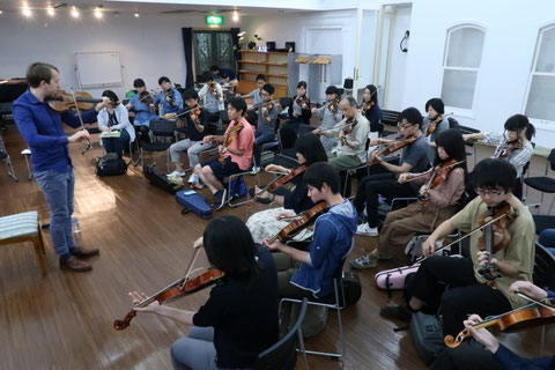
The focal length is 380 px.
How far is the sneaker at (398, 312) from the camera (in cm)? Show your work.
Edges: (380, 308), (412, 314)
True span parallel to the image plane ≈ 23.1 cm
Span in the image = √((412 - 380)² + (314 - 308)²) = 33 px
Depth = focal length · true span / span in the image = 380 · 23.1 / 33 = 266.0 cm
